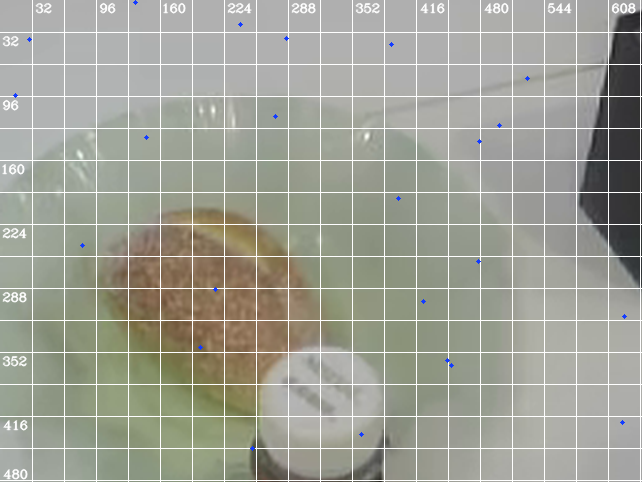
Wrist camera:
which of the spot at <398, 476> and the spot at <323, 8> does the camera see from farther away the spot at <323, 8>
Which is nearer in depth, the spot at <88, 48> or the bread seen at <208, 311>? The bread seen at <208, 311>, by the look of it.
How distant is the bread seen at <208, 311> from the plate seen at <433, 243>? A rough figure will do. approx 11 cm
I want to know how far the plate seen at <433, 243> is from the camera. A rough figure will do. 52 cm or so.
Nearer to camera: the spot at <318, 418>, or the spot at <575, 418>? That's the spot at <318, 418>.
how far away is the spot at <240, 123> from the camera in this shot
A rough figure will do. I'd say 55 cm.
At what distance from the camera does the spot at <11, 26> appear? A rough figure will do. The spot at <11, 26> sits about 68 cm away.
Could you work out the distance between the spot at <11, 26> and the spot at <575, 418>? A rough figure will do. Best guess: 38 cm.
